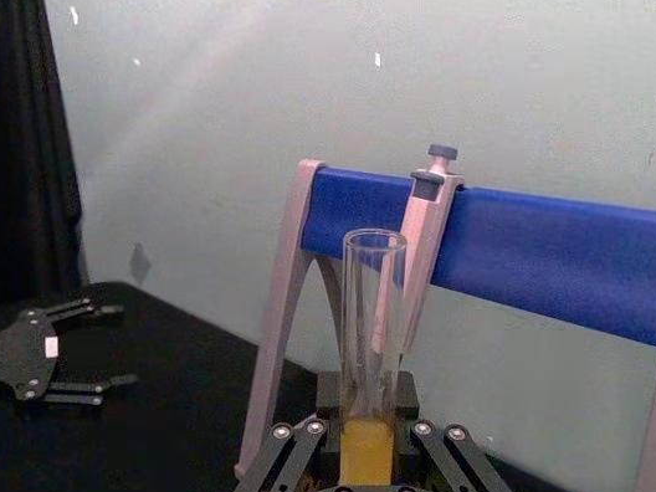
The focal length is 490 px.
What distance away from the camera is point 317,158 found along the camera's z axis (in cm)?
54.0

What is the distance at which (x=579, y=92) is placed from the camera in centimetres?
35.5

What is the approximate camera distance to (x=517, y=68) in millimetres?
380

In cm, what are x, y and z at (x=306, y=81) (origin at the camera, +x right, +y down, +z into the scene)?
(-2.3, -17.9, 52.7)

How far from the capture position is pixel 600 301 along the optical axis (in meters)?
0.258

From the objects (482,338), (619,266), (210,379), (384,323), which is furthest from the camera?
(210,379)

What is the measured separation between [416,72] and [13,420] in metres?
0.524

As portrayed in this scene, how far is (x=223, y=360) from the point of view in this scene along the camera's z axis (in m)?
0.625

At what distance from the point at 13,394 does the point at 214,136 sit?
0.398 metres

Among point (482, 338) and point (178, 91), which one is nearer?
point (482, 338)

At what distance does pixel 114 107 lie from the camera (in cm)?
79.4

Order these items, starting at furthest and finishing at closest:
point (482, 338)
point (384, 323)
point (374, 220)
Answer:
point (482, 338)
point (374, 220)
point (384, 323)

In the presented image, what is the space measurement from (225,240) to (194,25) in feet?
0.935

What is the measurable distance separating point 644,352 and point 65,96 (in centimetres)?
96.1

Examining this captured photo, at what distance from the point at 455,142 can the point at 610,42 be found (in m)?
0.139

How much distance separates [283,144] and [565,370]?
0.373 m

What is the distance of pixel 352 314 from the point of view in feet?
0.428

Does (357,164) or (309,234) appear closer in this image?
(309,234)

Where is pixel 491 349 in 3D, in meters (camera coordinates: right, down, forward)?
(0.150, 0.095, 0.446)

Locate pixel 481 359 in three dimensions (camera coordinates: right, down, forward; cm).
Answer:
(14.3, 10.6, 45.5)

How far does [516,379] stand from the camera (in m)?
0.436

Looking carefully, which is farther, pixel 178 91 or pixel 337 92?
pixel 178 91

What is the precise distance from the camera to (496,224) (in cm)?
29.9
